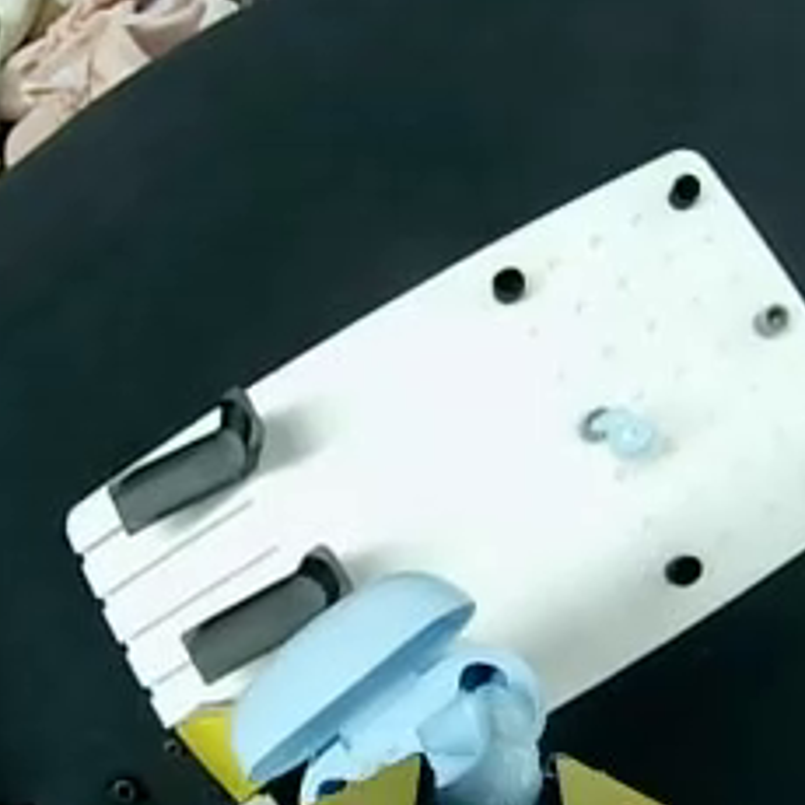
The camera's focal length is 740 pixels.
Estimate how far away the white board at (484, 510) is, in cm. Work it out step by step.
Actual size ≈ 16.0 cm
Edge pixels: (369, 315), (590, 688)
Size in the image = sqrt((590 - 369)^2 + (688 - 315)^2) = 434 px
Distance from the camera = focal length * actual size / size in the image = 740 * 16.0 / 434 = 27.3 cm
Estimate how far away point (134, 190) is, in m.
0.286
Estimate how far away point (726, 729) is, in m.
0.263
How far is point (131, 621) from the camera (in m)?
0.263
